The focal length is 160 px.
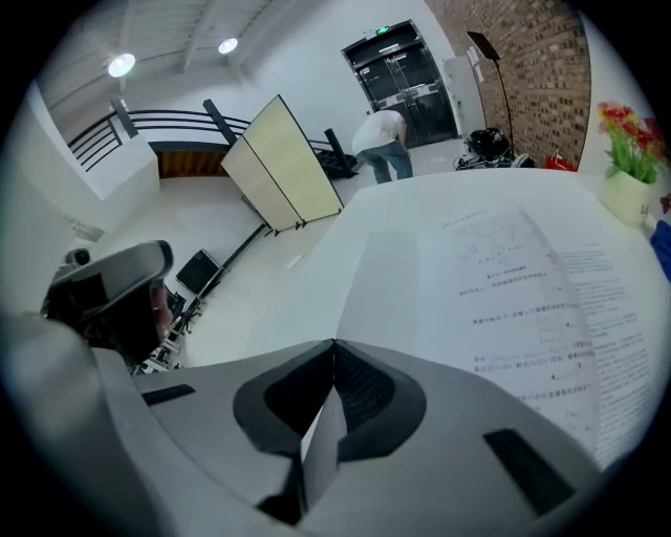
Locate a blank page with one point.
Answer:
[398,282]

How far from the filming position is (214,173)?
3.095 metres

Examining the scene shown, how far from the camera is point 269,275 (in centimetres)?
222.3

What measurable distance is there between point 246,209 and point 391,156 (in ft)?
13.266

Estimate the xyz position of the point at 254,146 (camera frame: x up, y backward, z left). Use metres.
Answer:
(1.778, -1.881, 1.214)

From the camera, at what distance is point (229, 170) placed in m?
2.348

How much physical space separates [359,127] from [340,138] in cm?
68.5

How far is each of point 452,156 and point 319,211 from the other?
8.799 ft

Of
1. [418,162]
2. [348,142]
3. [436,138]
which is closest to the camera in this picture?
[418,162]

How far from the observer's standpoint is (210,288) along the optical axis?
314.0 centimetres

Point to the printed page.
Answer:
[528,294]

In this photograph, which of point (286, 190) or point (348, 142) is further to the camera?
point (348, 142)

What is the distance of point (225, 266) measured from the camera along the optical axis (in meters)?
3.550

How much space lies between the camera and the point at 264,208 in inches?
112.60

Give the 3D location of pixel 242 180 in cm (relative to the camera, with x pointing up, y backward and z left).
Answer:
(154.9, -246.6, 170.6)

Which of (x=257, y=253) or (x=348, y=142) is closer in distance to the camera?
(x=257, y=253)

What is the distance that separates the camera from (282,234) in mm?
3136

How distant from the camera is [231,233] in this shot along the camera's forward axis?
365.7 cm

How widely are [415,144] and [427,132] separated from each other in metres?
0.454
